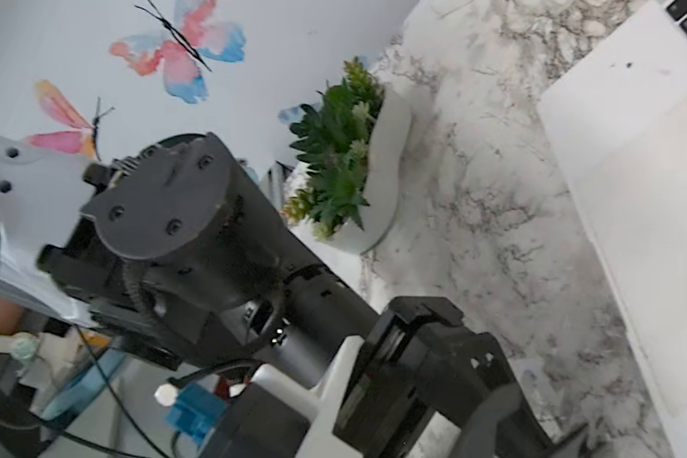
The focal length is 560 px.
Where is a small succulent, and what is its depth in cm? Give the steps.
Pixel: (331, 133)
Endpoints: (317, 231), (341, 81)
Size in the image = √((341 - 317)² + (231 - 81)²) = 152 px
True size ≈ 13.4 cm
Depth = focal length · true size / size in the image = 560 · 13.4 / 152 = 49.4 cm
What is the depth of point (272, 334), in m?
0.25
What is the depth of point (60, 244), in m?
0.26
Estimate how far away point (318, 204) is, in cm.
45.3
